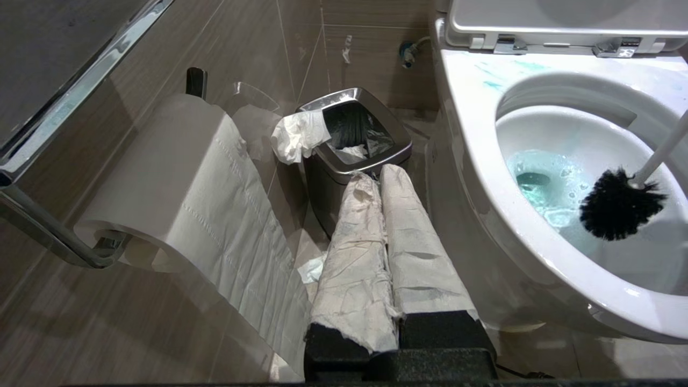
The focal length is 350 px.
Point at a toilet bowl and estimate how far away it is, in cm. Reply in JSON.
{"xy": [552, 117], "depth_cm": 63.3}
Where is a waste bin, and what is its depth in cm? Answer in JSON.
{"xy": [368, 144], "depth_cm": 80.2}
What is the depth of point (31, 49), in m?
0.151
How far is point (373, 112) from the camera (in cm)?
73.2
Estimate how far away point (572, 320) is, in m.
0.430
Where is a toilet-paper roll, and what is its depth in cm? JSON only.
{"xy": [183, 196], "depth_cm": 20.8}
